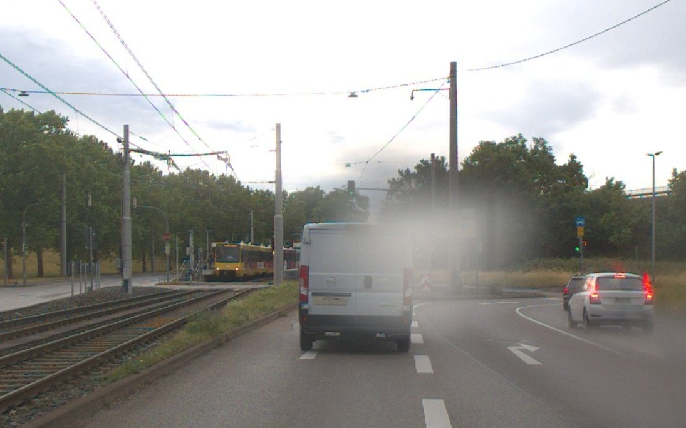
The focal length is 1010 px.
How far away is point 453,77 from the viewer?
2141 inches

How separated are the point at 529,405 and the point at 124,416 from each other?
4464mm

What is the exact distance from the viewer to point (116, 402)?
10.8 metres

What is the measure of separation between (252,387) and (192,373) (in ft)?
6.63

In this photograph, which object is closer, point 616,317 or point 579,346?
point 579,346

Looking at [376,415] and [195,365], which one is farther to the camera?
[195,365]

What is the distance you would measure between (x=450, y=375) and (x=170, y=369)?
13.2 feet

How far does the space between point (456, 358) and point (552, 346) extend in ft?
12.3

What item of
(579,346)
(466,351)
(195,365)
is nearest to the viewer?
(195,365)

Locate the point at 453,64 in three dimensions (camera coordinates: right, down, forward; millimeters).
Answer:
(5923, -7625, 54395)

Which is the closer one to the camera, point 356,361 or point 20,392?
point 20,392

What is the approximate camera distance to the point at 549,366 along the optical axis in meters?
16.1

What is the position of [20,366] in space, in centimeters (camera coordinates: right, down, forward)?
(-530, 240, 1659)

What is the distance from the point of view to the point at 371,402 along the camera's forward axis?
11396mm

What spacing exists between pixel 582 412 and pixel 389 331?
6422mm

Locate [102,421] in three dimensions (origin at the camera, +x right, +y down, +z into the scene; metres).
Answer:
(-2.33, 1.92, 9.74)

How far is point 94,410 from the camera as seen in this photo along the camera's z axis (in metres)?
10.0

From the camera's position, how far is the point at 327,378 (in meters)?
13.7

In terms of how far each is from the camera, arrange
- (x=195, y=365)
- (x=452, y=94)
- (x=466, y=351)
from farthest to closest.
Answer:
(x=452, y=94)
(x=466, y=351)
(x=195, y=365)

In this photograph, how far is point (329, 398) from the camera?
11.8m

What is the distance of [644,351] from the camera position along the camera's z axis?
63.1 ft

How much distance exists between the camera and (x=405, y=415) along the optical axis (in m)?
10.4

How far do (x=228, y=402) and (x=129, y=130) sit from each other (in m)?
46.1
